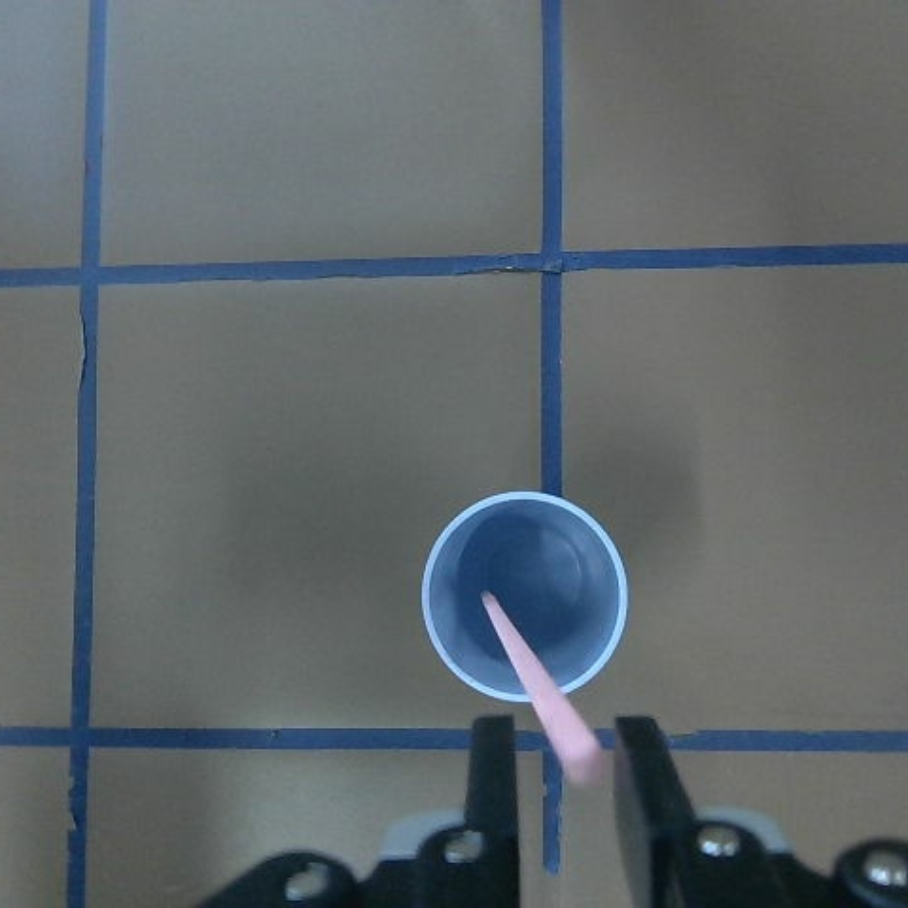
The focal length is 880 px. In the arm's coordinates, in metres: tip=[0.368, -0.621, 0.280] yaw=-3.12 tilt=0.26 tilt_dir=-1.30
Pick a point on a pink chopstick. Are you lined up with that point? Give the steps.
Pink chopstick: pixel (576, 746)
Spot straight below the gripper: (563, 703)
Gap right in the image ≈ 0.004 m
Gap up in the image ≈ -0.009 m
Image right, in the arm's axes = (cos(yaw), sin(yaw)) = (cos(-3.12), sin(-3.12)) = (-1.000, -0.022)
Image up, in the arm's axes = (-sin(yaw), cos(yaw)) = (0.022, -1.000)
Move = gap right × image right + gap up × image up = 0.004 × (-1.000, -0.022) + (-0.009) × (0.022, -1.000) = (-0.004, 0.009) m
Target = tip + move = (0.368, -0.621) + (-0.004, 0.009) = (0.364, -0.612) m
Distance to move = √((-0.004)² + 0.009²) = 0.010 m
Lined up (within 0.02 m)? 0.010 < 0.02, so yes
